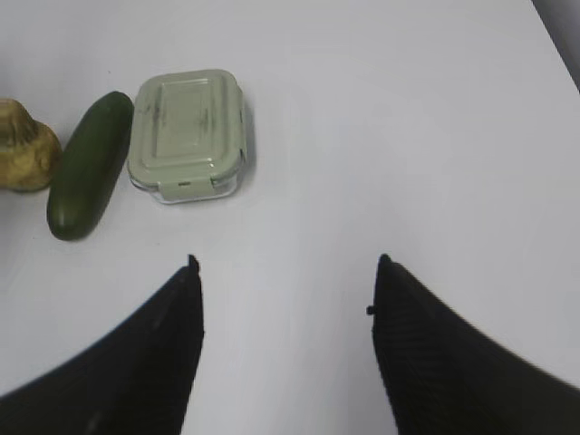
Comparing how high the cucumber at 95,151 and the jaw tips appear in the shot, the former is higher.
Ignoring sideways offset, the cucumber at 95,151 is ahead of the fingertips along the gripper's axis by 12.7 in.
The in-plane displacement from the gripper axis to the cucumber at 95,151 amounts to 7.2 in to the left and 2.5 in down.
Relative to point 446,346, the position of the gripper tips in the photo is higher.
